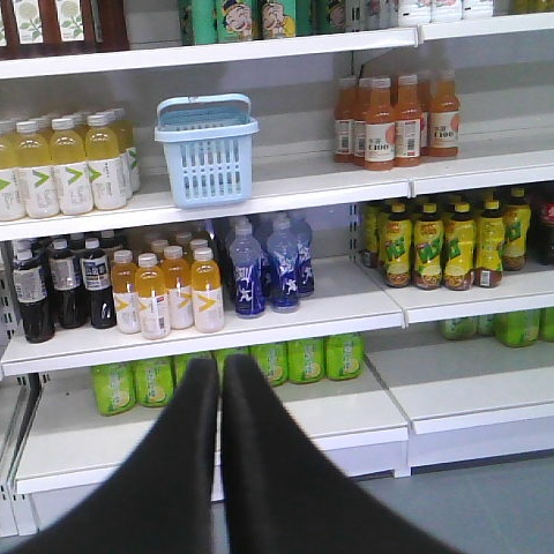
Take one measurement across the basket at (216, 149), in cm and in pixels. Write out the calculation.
Actual size: about 15.3 cm
Edges: (163, 154), (251, 147)
Apparent size = sqrt((251 - 163)^2 + (154 - 147)^2) = 88 px
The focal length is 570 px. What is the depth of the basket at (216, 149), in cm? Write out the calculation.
Distance = focal length * actual size / apparent size = 570 * 15.3 / 88 = 99.1 cm
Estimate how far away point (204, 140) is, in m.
0.963
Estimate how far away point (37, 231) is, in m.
1.015
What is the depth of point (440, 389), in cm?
142.4
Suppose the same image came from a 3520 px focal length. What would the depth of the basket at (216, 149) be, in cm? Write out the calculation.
Distance = focal length * actual size / apparent size = 3520 * 15.3 / 88 = 612.0 cm
